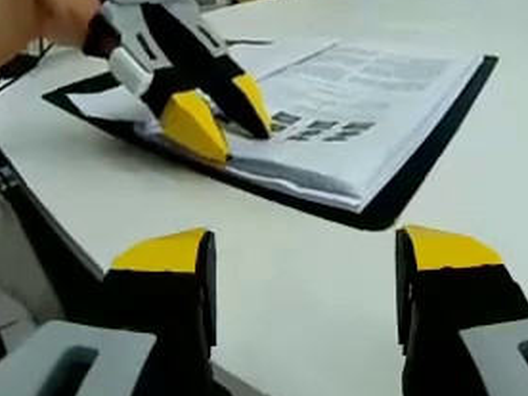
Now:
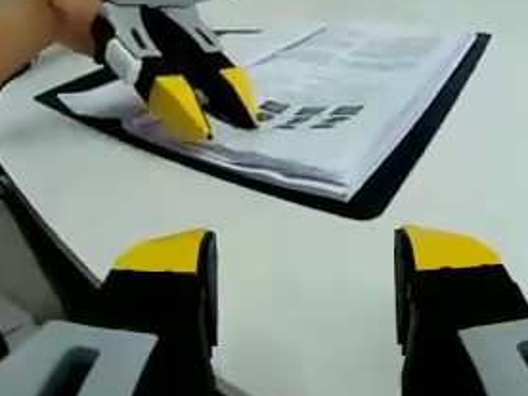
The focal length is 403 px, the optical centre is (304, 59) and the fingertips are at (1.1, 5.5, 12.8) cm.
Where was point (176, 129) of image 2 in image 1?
[192, 142]
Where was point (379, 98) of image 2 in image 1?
[390, 115]
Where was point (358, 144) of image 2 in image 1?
[369, 158]
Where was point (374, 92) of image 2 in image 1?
[384, 110]
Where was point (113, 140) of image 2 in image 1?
[123, 143]
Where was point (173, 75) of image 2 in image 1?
[189, 91]
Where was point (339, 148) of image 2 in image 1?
[350, 161]
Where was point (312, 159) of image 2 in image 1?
[324, 171]
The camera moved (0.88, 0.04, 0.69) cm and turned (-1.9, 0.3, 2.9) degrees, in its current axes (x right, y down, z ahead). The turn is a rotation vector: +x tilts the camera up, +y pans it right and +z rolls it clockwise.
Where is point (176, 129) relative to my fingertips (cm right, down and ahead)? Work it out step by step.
In image 1: (192, 142)
Lens distortion: small
Corrected for the turn = (192, 142) rotated by (1.9, -0.3, -2.9) degrees = (194, 134)
Shift in x = 194 - 176 = 18 px
Pixels from centre = 194 - 304 = -110 px
Depth = (focal length * move right - pixels from centre * move ahead) / shift = (403 * 0.88 - (-110) * 0.69) / 18 = (354.64 - (-75.9)) / 18 = 430.54 / 18 = 23.9 cm
Right of the camera: about -7.9 cm
Down from the camera: about 4.3 cm
From the fingertips = (right, down, depth) - fingertips = (-7.9, 4.3, 23.9) - (1.1, 5.5, 12.8) = (-9.0, -1.2, 11.1) cm
Between the fingers? no
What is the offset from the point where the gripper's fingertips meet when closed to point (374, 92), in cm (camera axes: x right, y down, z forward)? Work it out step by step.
In image 1: (384, 110)
Lens distortion: small
Corrected for the turn = (384, 110) rotated by (1.9, -0.3, -2.9) degrees = (384, 92)
Shift in x = 384 - 374 = 10 px
Pixels from centre = 384 - 304 = 80 px
Depth = (focal length * move right - pixels from centre * move ahead) / shift = (403 * 0.88 - 80 * 0.69) / 10 = (354.64 - 55.2) / 10 = 299.44 / 10 = 29.9 cm
Right of the camera = (x - centre x) * depth / focal length = (374 - 304) * 29.9 / 403 = 5.2 cm
Down from the camera = (y - centre y) * depth / focal length = (92 - 59) * 29.9 / 403 = 2.4 cm
From the fingertips = (right, down, depth) - fingertips = (5.2, 2.4, 29.9) - (1.1, 5.5, 12.8) = (4.1, -3.1, 17.1) cm
Between the fingers? no
